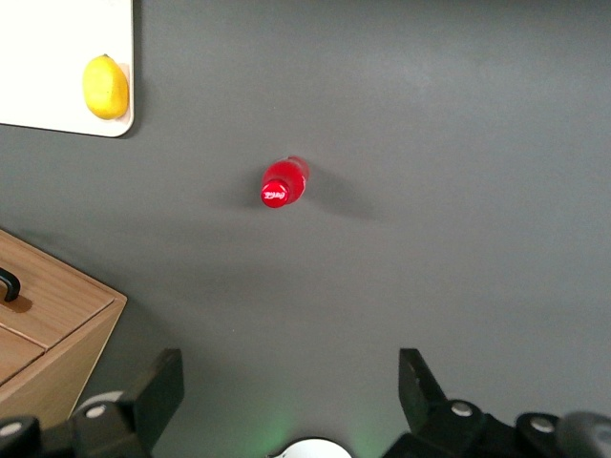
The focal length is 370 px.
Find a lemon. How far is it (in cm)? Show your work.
Position in the image: (105, 86)
Edge pixels: (102, 54), (108, 119)
Size in pixels = sqrt((108 - 102)^2 + (119 - 54)^2) = 65 px
Actual size: about 8.2 cm
Distance = focal length * actual size / size in pixels = 370 * 8.2 / 65 = 46.7 cm
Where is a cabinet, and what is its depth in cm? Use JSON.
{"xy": [52, 324], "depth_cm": 48.0}
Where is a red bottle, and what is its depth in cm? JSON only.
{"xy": [284, 183], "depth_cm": 37.5}
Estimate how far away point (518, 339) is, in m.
0.616
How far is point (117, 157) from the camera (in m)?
0.554
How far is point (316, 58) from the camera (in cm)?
50.8
